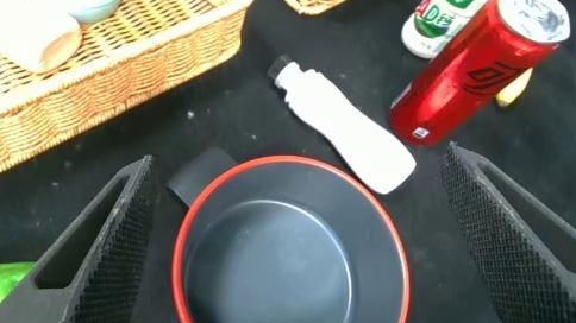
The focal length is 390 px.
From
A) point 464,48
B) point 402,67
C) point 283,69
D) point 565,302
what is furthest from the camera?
point 402,67

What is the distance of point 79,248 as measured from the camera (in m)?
0.082

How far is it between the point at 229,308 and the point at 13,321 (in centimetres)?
21.7

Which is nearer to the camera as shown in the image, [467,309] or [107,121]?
[107,121]

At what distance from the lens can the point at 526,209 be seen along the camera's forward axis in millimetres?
95

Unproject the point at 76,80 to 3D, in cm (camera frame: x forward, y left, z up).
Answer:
(23.8, 13.4, 5.2)

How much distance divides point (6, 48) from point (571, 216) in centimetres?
52.8

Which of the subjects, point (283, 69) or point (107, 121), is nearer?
point (107, 121)

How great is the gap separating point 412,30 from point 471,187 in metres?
0.351

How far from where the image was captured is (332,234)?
1.017 feet

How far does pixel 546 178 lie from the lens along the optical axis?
413mm

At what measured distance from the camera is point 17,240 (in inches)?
9.66

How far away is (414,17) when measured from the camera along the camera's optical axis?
1.349 ft

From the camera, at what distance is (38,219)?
255mm

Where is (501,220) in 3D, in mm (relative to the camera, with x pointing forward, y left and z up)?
(93, -51, -14)

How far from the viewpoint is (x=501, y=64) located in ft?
0.900

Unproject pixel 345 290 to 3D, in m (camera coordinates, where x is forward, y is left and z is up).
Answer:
(0.297, -0.045, -0.100)

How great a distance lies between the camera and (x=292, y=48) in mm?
389

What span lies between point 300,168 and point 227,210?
0.236 feet

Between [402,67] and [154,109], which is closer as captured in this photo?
[154,109]

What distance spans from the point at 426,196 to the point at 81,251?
0.327 metres

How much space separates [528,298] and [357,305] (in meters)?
0.215

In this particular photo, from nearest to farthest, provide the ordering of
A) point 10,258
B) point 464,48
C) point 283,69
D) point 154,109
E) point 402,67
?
1. point 10,258
2. point 464,48
3. point 154,109
4. point 283,69
5. point 402,67
